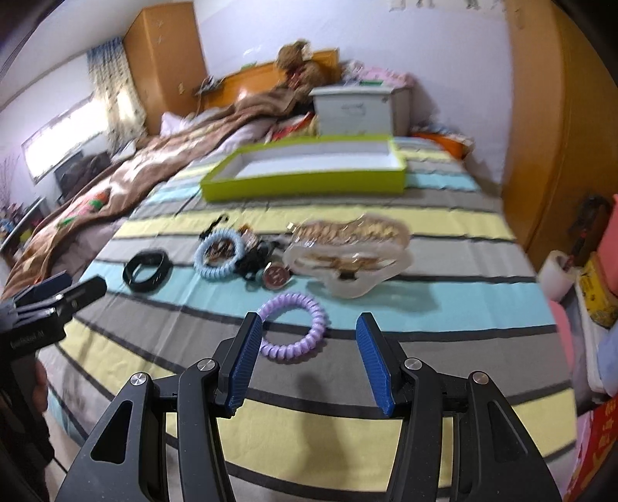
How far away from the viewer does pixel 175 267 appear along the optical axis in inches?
8.94

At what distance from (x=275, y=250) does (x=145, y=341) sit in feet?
0.484

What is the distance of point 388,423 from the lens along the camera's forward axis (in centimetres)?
10.2

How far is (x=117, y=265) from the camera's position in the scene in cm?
25.1

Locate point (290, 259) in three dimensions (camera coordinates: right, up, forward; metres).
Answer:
(-0.012, 0.000, 0.169)

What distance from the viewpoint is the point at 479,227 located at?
201mm

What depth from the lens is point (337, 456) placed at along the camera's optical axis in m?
0.092

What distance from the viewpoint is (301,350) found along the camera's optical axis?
0.461 ft

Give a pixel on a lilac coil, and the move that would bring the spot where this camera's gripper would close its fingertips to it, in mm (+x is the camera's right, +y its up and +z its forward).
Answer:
(292, 332), offset (-12, -13, 27)

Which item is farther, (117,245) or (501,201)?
(501,201)

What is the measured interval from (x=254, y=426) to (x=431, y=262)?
0.586 ft

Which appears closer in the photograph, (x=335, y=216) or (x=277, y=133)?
(x=335, y=216)

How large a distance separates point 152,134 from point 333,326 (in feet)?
9.521

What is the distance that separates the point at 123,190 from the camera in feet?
2.394

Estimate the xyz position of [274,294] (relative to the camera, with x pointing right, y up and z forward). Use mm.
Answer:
(-26, -27, 183)

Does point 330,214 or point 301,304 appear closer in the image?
point 301,304

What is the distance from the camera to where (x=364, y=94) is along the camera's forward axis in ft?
2.732

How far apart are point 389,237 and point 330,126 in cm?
109.0
